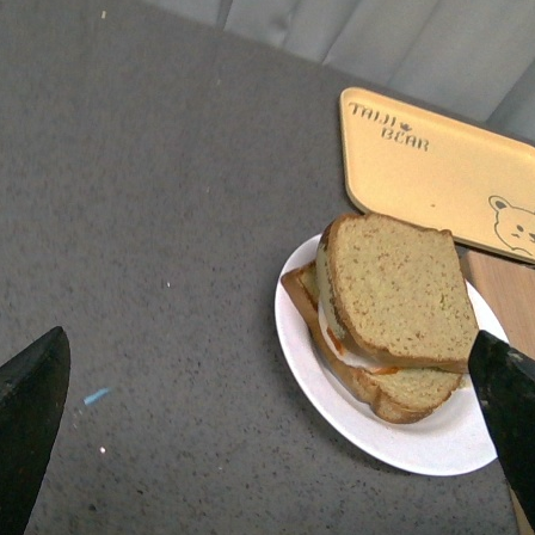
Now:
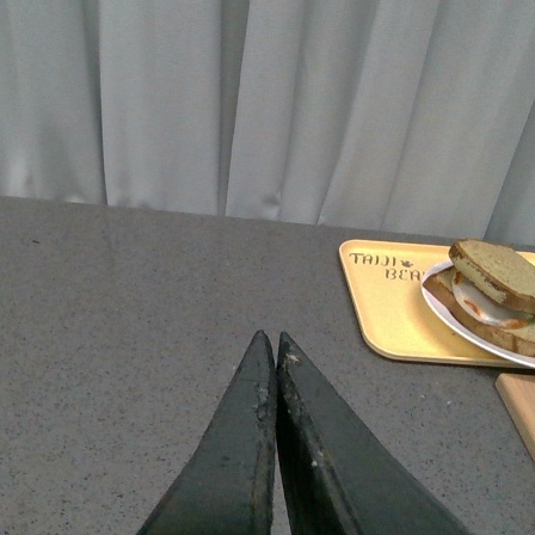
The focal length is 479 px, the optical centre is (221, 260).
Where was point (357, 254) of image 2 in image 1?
[357, 105]
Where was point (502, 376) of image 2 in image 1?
[469, 254]
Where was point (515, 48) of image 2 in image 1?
out of view
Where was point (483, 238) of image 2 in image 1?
[485, 120]
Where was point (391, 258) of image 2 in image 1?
[391, 117]
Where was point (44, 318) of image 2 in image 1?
[2, 93]
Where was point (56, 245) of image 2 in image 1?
[23, 14]
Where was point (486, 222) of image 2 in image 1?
[495, 105]
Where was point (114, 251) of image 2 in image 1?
[91, 37]
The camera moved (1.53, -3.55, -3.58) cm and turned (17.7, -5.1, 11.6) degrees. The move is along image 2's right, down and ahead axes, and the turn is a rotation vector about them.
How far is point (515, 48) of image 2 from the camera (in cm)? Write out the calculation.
Match in image 1: out of view, so can't triangulate
Estimated depth ~ 57.3 cm
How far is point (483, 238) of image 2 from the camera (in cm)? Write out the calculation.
Match in image 1: (485, 120)
Lens distortion: small
Without the rotation = (485, 120) rotated by (-17.7, 5.1, -11.6) degrees = (507, 214)
Shift in x = 507 - 483 = 24 px
Pixels from centre = 507 - 221 = 286 px
Depth = (focal length * move right - pixels from centre * move ahead) / shift = (479 * 1.53 - 286 * (-3.58)) / 24 = (732.87 - (-1023.88)) / 24 = 1756.75 / 24 = 73.2 cm
